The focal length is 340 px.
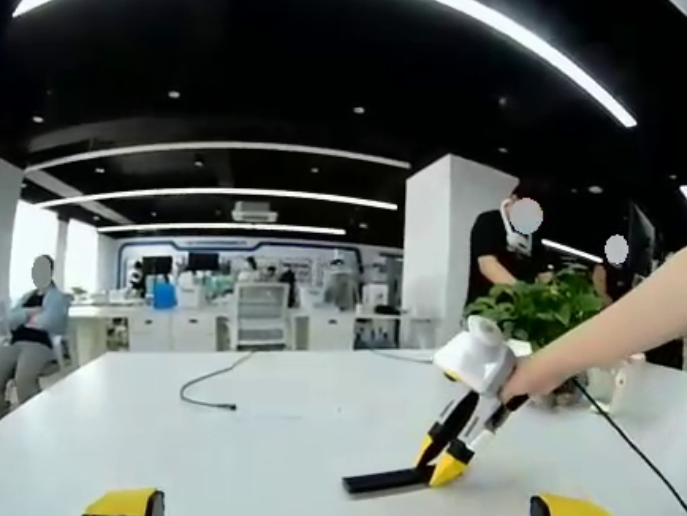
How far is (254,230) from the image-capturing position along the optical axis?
5.40 metres

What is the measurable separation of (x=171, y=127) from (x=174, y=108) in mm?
380

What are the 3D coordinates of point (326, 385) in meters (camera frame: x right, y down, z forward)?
(-0.041, 0.300, 0.751)

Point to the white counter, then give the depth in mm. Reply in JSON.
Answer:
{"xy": [271, 461], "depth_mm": 376}

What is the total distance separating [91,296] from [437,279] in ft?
15.85

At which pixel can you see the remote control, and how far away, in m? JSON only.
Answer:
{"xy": [385, 480], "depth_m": 0.323}

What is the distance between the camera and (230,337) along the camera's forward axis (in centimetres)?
255.9

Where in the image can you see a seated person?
(30, 337)

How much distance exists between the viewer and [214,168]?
4.24 meters

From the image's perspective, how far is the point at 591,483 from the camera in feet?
0.90

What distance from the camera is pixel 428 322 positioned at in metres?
3.35

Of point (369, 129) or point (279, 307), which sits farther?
point (369, 129)

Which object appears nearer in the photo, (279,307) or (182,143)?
(279,307)

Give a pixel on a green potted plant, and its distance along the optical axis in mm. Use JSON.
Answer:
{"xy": [548, 311], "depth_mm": 660}

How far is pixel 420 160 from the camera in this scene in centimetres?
378.9

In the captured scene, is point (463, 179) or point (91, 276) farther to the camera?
point (91, 276)

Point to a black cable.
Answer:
[184, 396]

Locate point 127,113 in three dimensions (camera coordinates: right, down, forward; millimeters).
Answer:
(-1989, -1499, 2473)

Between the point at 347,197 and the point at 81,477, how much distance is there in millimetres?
5148

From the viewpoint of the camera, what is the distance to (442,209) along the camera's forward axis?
3.44m

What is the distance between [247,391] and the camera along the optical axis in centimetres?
66.8

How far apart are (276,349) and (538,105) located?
3.01 metres
